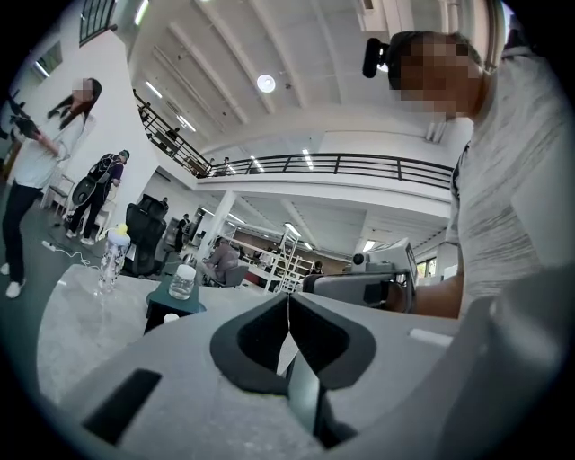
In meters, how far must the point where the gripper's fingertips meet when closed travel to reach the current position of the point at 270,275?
2.475

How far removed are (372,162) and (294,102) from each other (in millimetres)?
3551

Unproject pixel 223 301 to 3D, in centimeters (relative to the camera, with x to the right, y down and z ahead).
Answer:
(-40.8, 45.9, 74.6)

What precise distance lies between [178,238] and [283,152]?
4749 millimetres

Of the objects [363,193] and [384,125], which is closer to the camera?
[363,193]

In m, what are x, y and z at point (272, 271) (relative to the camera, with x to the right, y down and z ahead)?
(-0.287, 0.802, 2.439)

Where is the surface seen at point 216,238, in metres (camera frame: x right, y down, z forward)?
(-2.038, 0.281, 3.568)

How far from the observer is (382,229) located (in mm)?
3227

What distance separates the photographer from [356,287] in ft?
0.362

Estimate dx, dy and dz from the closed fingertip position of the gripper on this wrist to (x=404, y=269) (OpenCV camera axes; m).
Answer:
(0.139, -0.001, 0.026)

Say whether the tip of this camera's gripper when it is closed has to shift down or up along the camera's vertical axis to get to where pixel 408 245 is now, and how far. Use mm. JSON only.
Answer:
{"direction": "up", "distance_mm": 29}

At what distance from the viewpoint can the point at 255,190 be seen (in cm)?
318.0

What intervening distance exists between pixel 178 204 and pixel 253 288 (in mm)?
4652

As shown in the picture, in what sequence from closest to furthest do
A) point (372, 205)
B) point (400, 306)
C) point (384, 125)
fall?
point (400, 306) → point (372, 205) → point (384, 125)

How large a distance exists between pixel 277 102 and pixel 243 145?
1998mm

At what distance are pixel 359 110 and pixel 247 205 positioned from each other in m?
4.851

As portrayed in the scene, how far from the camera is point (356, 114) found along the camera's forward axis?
10.019 ft

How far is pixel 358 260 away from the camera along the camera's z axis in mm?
192

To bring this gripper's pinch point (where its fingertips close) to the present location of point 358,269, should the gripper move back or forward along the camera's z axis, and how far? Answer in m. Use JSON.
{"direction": "forward", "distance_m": 0.077}

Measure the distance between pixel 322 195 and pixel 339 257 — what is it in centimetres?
369.5

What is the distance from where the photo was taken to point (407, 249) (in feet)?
0.483

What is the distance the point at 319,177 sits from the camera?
2.515 m

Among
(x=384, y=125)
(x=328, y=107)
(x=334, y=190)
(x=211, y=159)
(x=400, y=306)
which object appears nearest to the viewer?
(x=400, y=306)

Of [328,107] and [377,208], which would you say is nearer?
[377,208]

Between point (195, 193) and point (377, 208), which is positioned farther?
point (195, 193)

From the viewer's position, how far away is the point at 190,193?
4826mm

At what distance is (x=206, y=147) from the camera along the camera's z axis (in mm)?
5130
